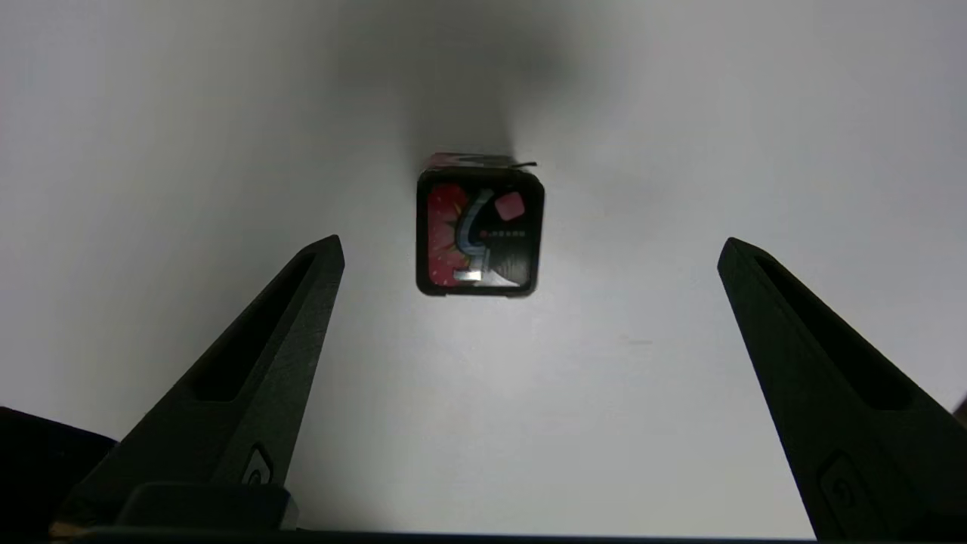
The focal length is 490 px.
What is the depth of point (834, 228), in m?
0.27
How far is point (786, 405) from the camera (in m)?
0.10
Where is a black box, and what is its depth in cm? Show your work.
Position in the image: (479, 230)
Edges: (416, 224), (542, 226)
Size in the image = √((542 − 416)² + (226 − 224)²) = 126 px
Actual size ≈ 4.2 cm
Depth = focal length × actual size ÷ size in the image = 490 × 4.2 ÷ 126 = 16.3 cm
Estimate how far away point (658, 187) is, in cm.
25.3
